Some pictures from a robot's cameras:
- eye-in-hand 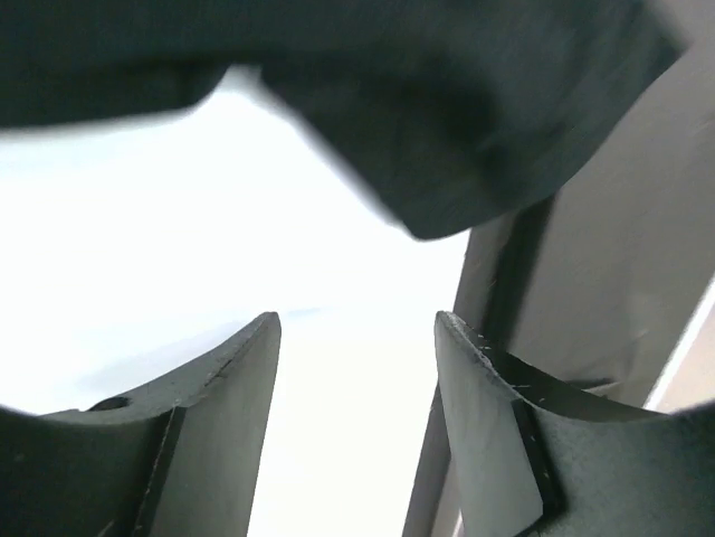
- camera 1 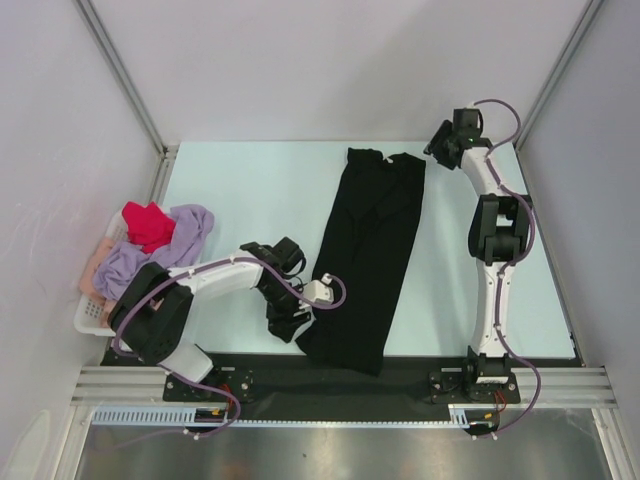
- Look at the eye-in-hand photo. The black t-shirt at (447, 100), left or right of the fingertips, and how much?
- 0.03 m to the right
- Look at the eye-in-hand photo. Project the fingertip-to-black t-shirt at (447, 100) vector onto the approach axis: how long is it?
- 0.05 m
